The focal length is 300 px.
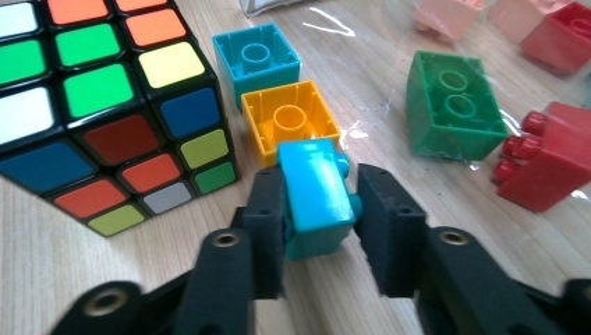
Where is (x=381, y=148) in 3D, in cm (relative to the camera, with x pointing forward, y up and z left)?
(14.2, 0.9, -4.0)

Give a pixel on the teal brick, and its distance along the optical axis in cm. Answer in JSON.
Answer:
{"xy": [254, 57], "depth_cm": 14.5}

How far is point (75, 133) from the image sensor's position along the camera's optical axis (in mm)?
71

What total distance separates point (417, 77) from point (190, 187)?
111 millimetres

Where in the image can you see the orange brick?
[289,122]

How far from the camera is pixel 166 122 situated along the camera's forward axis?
8.3cm

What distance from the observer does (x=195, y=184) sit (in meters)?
0.114

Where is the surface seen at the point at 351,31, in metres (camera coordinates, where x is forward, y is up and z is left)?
(0.186, 0.084, -0.035)

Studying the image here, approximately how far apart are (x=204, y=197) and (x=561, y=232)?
5.87 inches

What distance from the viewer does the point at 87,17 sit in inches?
3.50

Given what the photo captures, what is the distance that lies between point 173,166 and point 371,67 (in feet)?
0.403

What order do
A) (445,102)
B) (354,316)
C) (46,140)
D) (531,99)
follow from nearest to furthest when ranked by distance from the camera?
1. (46,140)
2. (354,316)
3. (445,102)
4. (531,99)

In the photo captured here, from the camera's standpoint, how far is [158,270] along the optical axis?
10.9cm

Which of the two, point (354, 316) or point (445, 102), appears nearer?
point (354, 316)

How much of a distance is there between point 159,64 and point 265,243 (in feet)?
0.179

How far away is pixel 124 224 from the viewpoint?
11.0 cm

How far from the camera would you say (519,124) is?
0.153 meters

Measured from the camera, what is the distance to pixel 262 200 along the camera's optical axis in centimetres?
7.8

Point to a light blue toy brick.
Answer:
(317, 200)
